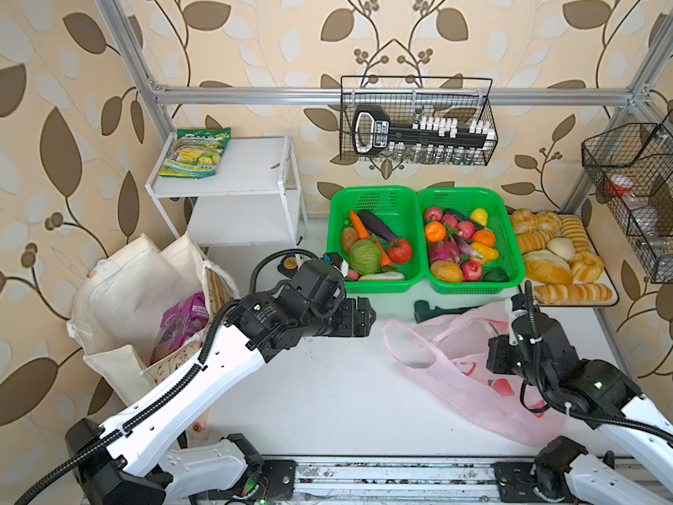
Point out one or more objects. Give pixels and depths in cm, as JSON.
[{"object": "red tomato", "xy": [399, 252], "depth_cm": 104.3}, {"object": "magenta snack bag", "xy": [175, 326], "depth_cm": 84.1}, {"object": "yellow-green snack packet", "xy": [195, 154], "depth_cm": 85.5}, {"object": "white two-tier shelf", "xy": [254, 195], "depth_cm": 82.5}, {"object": "white-green cucumber", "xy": [388, 276], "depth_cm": 102.3}, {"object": "red-capped bottle", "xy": [619, 185], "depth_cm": 82.2}]
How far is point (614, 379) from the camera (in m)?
0.513
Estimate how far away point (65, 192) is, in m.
0.691
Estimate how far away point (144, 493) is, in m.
0.410
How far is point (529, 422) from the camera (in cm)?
80.2
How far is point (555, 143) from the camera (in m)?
1.050
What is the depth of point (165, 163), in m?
0.848
